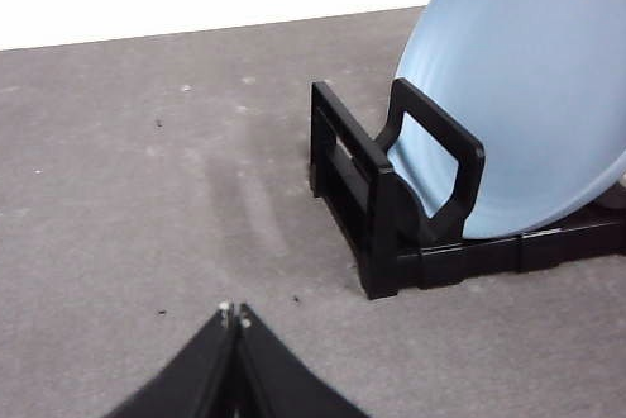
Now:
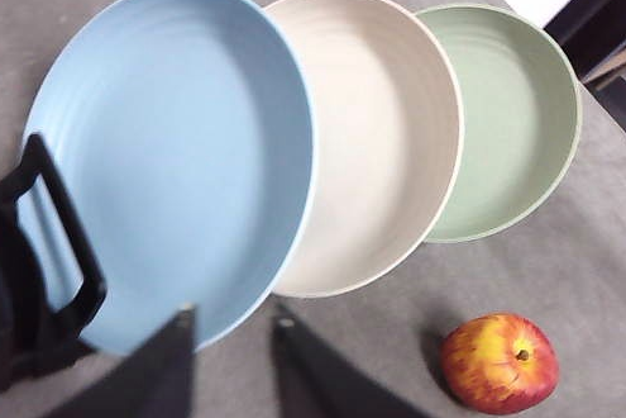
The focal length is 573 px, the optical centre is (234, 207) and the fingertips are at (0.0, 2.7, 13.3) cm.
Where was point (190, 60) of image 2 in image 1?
out of view
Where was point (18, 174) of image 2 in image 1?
[386, 128]
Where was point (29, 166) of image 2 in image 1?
[396, 110]
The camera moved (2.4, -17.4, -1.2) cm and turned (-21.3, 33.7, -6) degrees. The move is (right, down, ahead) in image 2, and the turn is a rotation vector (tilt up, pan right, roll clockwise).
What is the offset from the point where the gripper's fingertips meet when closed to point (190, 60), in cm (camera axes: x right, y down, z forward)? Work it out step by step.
Same point in image 1: out of view, so can't triangulate
Depth by eye ≈ 33.6 cm
Right of the camera = (x − centre x) × depth / focal length = (190 − 234) × 33.6 / 573 = -2.6 cm
Down from the camera = (y − centre y) × depth / focal length = (60 − 207) × 33.6 / 573 = -8.6 cm
From the fingertips = (right, down, depth) − fingertips = (-2.6, -8.6, 33.6) − (0.0, 2.7, 13.3) = (-2.6, -11.3, 20.3) cm
Is that point where the fingertips would close? no
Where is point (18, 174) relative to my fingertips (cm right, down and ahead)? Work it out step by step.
Same point in image 1: (386, 128)
Lens distortion: small
With the camera's turn undone = (386, 128) rotated by (21.3, -33.7, 6) degrees = (54, -122)
Shift in y = -122 − 174 = -296 px
Pixels from centre = -122 − 207 = -329 px
Depth = (focal length × move down − pixels from centre × move ahead) / shift = (573 × (-17.4) − (-329) × (-1.2)) / (-296) = (-9970.2 − 394.8) / (-296) = -10365 / (-296) = 35.0 cm
Right of the camera = (x − centre x) × depth / focal length = (18 − 234) × 35.0 / 573 = -13.2 cm
Down from the camera = (y − centre y) × depth / focal length = (174 − 207) × 35.0 / 573 = -2.0 cm
From the fingertips = (right, down, depth) − fingertips = (-13.2, -2.0, 35.0) − (0.0, 2.7, 13.3) = (-13.2, -4.7, 21.7) cm
Is that point where the fingertips would close? no
